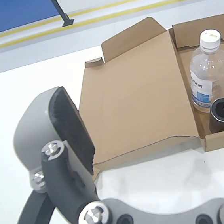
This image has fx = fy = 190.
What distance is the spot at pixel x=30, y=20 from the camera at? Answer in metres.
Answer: 2.599 metres
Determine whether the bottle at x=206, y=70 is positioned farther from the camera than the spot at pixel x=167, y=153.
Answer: No
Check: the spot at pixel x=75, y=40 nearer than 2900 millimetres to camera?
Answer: Yes
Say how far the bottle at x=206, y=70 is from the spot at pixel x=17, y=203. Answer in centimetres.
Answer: 44.7 centimetres
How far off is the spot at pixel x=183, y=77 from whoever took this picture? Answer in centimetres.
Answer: 38.0 centimetres
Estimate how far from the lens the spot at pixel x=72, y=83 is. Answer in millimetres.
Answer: 577 millimetres
